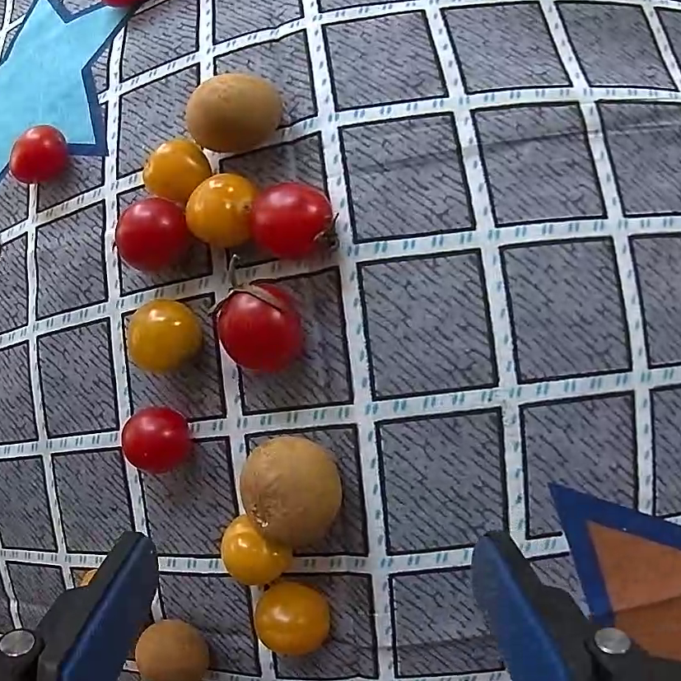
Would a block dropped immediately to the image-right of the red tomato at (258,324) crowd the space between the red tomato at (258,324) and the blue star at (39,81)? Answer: No.
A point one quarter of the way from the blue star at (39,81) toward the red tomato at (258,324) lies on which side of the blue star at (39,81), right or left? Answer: Right.
